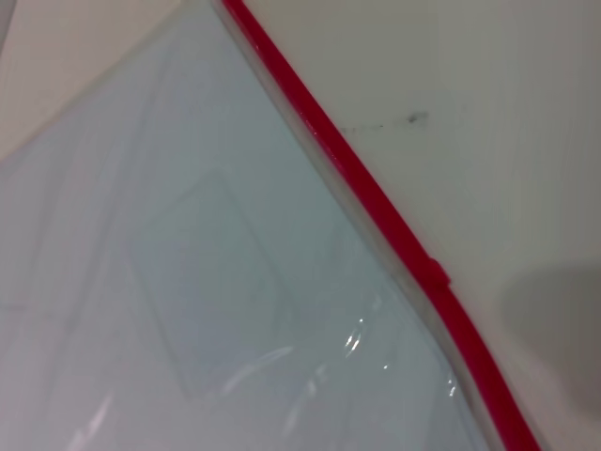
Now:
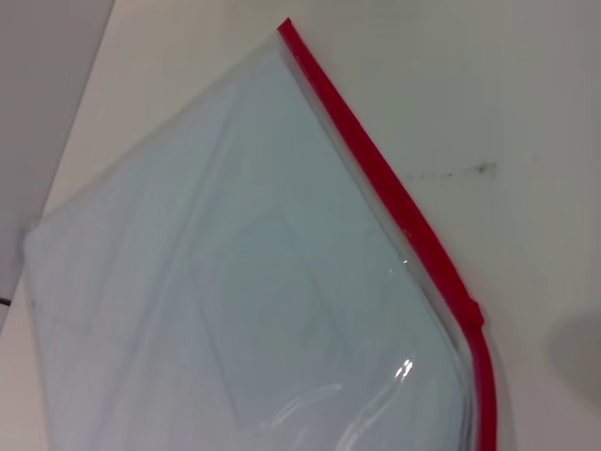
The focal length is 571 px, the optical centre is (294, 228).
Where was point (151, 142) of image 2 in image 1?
[72, 105]
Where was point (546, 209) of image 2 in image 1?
[476, 157]
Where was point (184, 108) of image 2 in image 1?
[105, 67]
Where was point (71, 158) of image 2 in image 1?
out of view
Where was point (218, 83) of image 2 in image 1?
[140, 38]
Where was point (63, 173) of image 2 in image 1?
out of view
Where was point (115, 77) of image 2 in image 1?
[30, 37]
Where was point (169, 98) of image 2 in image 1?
[89, 56]
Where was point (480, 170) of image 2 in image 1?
[411, 120]
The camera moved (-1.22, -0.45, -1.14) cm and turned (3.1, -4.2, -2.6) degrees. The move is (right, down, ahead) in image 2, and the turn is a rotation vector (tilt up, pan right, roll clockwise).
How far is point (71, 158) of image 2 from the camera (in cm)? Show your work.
Match in image 1: out of view, so can't triangulate
Estimated depth ≈ 39.8 cm
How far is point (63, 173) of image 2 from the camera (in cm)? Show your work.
Match in image 1: out of view, so can't triangulate
Estimated depth ≈ 39.7 cm
